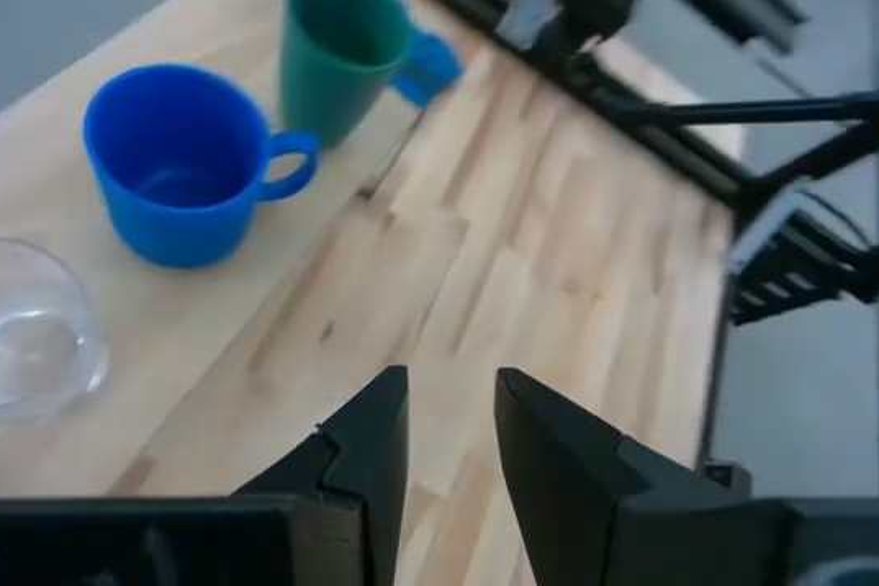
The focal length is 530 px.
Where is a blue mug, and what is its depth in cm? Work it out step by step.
Location: (180, 161)
Edge pixels: (131, 247), (234, 86)
Size in pixels = √((234 − 131)² + (247 − 86)²) = 191 px
Real size ≈ 10.8 cm
Distance from the camera = focal length × real size / size in pixels = 530 × 10.8 / 191 = 30.0 cm
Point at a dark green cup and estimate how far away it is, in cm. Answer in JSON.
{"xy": [344, 71], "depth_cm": 32.7}
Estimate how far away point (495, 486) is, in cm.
53.5
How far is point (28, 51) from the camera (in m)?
1.219
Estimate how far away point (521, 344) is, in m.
0.603
